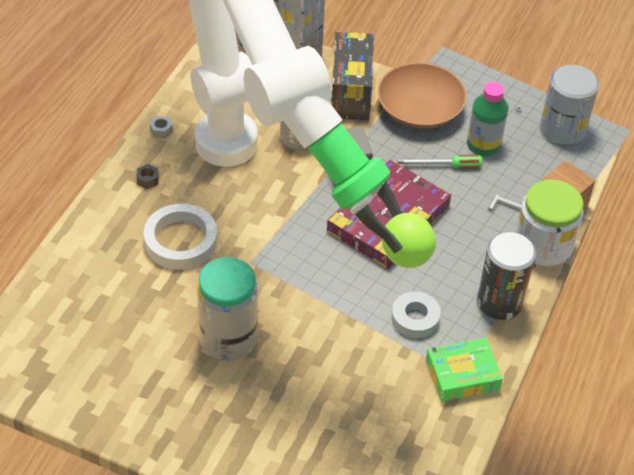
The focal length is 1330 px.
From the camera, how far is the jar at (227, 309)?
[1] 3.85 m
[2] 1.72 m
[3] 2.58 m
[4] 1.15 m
2
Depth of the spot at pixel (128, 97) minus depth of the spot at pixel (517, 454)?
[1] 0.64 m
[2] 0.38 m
1
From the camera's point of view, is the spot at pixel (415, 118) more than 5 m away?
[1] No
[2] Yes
1
